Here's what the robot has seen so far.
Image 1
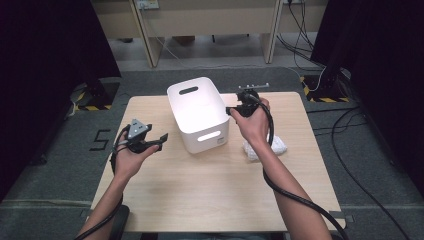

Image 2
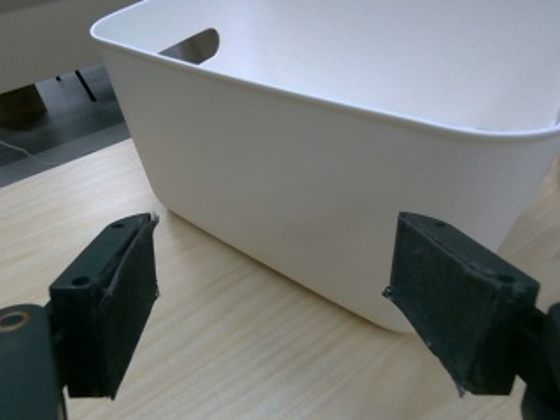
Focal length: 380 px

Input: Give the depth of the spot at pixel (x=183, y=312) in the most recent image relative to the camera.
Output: 9.9 in
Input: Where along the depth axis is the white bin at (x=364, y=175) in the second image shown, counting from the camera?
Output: 6.6 in
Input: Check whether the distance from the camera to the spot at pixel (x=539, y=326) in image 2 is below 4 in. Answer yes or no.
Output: Yes
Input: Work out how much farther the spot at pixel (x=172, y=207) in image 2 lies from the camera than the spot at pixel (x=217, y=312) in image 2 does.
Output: 2.0 in
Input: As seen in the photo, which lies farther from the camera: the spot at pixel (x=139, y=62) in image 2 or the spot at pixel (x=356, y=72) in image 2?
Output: The spot at pixel (x=356, y=72) in image 2
